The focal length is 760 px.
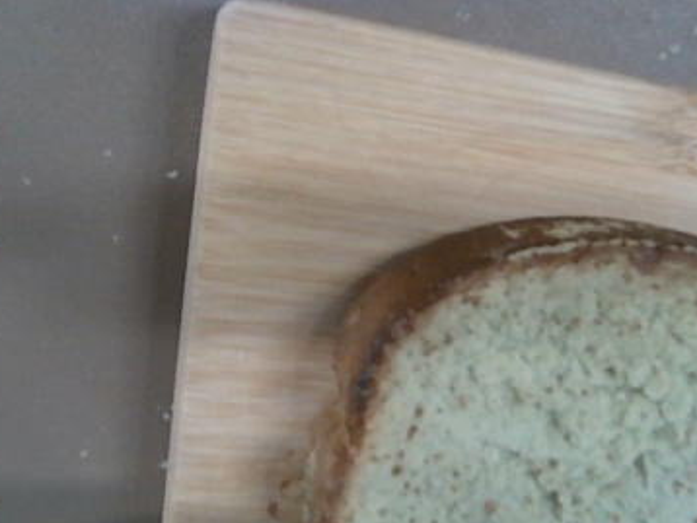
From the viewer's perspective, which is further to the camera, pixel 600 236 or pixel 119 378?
pixel 119 378

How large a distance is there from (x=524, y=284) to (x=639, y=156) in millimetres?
44

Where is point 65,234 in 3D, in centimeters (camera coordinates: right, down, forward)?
(-5.5, -0.5, 15.1)

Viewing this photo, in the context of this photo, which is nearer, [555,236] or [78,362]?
[555,236]

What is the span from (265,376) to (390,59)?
6.6 cm

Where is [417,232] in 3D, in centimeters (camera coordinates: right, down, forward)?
(1.4, -0.6, 15.1)

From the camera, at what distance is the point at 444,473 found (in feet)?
0.461

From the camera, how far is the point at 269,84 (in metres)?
0.140

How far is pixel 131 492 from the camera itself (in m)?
0.167

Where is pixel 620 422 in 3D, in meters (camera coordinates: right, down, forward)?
(0.054, 0.032, 0.145)

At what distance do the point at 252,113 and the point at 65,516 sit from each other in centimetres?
9.7

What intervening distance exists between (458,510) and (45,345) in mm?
89

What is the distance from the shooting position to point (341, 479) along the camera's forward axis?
0.453 ft

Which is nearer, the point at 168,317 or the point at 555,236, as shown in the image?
the point at 555,236

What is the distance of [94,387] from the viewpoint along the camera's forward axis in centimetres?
16.0

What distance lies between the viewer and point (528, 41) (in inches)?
6.19

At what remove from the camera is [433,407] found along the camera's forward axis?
0.447 ft

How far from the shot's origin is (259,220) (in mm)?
145

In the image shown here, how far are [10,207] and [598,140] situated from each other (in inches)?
4.55

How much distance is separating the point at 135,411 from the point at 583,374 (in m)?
0.094

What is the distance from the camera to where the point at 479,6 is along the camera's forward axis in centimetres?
15.4
